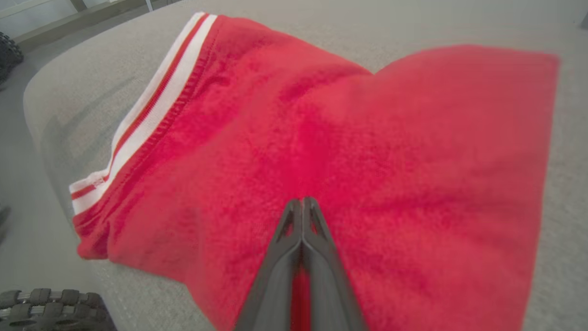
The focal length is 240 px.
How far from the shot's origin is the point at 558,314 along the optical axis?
0.074 meters

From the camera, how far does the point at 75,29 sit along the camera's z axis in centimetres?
152.8

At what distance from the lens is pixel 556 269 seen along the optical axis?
0.272 feet

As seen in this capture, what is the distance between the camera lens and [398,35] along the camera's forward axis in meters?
0.219

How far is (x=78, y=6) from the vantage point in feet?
5.025

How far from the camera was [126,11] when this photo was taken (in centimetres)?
164.5

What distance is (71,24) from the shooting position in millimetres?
1504

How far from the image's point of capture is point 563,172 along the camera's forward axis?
0.107 m

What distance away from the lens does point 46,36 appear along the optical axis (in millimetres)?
1459
